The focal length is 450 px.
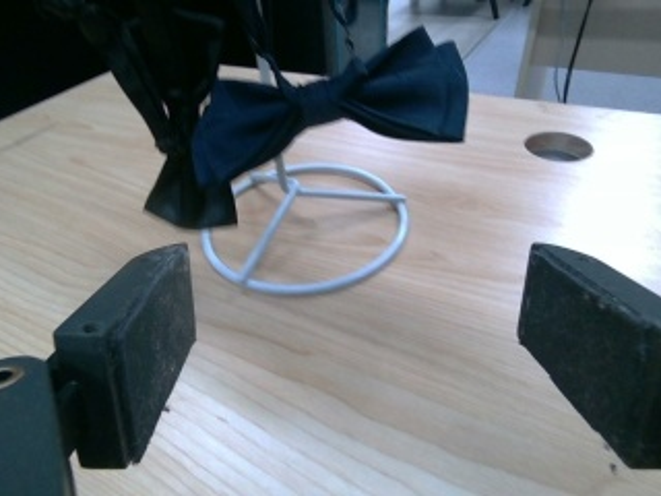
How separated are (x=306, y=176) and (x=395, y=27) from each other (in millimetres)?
2946

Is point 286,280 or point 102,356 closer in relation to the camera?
point 102,356

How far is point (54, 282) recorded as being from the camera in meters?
0.276

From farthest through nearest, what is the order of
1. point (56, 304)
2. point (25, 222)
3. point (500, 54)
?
point (500, 54), point (25, 222), point (56, 304)

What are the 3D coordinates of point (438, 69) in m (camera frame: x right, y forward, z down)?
(0.042, 0.174, -0.069)

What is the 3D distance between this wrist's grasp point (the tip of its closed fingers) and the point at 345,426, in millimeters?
108

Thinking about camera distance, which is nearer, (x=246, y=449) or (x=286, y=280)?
(x=246, y=449)

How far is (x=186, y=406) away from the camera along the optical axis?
0.206m

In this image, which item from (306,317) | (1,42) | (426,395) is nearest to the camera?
(426,395)

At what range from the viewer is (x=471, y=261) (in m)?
0.265

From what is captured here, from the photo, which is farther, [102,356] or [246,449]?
[246,449]

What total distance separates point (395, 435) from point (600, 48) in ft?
4.488

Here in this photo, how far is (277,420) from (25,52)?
4.040ft

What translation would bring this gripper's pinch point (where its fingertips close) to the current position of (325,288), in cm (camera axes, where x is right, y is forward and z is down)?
(-0.9, 14.0, 1.6)

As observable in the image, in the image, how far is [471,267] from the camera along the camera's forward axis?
261mm

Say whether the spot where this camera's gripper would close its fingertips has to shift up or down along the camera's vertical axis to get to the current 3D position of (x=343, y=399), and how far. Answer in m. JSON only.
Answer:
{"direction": "down", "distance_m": 0.062}

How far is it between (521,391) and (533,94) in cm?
143.9

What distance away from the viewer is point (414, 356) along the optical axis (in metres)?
0.218

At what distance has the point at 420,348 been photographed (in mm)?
221

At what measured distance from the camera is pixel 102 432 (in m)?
0.067

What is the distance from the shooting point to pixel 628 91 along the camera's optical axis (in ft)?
6.070

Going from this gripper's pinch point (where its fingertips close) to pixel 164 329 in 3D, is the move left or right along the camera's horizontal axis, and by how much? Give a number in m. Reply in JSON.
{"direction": "left", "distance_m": 0.037}

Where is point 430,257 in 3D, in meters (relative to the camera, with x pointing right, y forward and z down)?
(0.060, 0.270, 0.006)

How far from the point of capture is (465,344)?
0.222 m

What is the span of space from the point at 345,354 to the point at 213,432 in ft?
0.231

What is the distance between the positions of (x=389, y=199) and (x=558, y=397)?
0.157 meters

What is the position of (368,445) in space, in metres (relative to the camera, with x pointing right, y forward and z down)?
(0.016, 0.187, 0.082)
